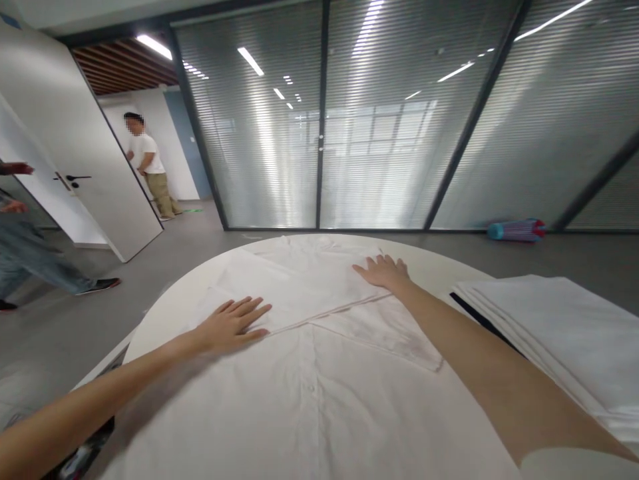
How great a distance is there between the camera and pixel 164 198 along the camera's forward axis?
255.4cm

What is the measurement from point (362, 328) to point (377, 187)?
7334 millimetres

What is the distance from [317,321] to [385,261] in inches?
11.47

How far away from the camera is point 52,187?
129.5 centimetres

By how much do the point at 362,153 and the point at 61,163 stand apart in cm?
696.8

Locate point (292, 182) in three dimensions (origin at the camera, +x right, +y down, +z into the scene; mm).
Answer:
(-705, -1919, 5248)

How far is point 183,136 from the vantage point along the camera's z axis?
108.99 inches

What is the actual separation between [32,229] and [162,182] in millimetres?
1828

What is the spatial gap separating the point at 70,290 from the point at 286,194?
4.340 metres

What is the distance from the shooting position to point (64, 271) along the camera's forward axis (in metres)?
1.182

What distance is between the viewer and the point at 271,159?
3.584m

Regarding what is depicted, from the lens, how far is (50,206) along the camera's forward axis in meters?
1.569

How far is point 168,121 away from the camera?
2650 mm

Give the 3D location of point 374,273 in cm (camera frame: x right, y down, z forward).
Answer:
(12.4, 10.5, 53.7)

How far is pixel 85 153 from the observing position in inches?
50.17

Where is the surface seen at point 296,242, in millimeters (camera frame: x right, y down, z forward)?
(-82, 10, 729)

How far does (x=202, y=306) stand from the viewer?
0.431 metres
